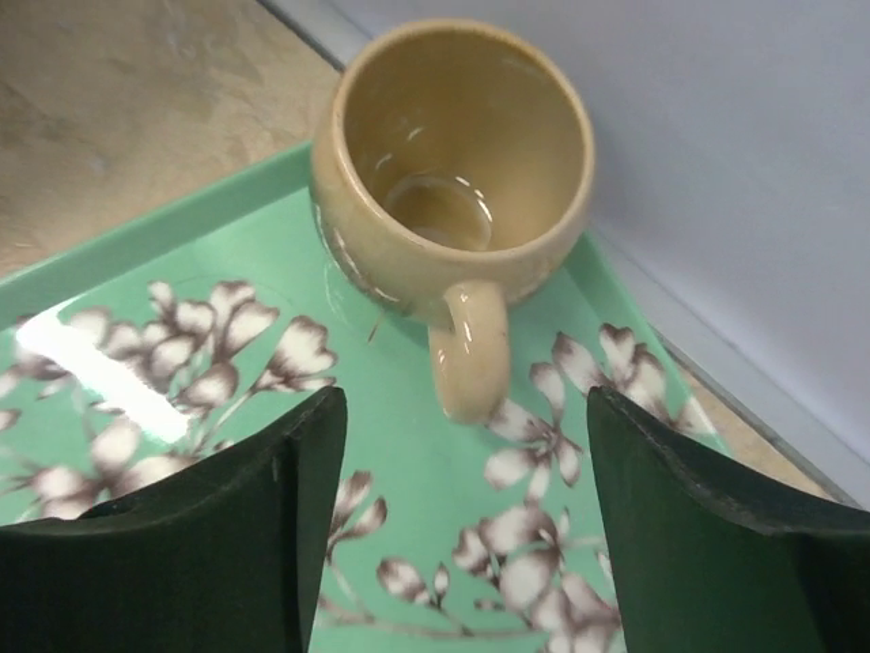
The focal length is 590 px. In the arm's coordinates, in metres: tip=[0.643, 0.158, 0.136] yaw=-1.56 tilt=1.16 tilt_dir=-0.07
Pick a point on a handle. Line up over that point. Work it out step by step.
Handle: at (472, 346)
Going straight down, the gripper lands at: (420, 434)
Error right in the picture ≈ 0.007 m
Error up in the picture ≈ 0.020 m
Picture right, in the arm's axes = (cos(yaw), sin(yaw)) = (cos(-1.56), sin(-1.56)) = (0.011, -1.000)
Picture up, in the arm's axes = (-sin(yaw), cos(yaw)) = (1.000, 0.011)
Move = error right · picture right + error up · picture up = 0.007 · (0.011, -1.000) + 0.020 · (1.000, 0.011) = (0.020, -0.007) m
Goal = tip + move = (0.643, 0.158) + (0.020, -0.007) = (0.663, 0.151) m
Distance to move = √(0.020² + (-0.007)²) = 0.021 m
Lined up to begin with (within 0.02 m)? 0.021 ≥ 0.02, so no
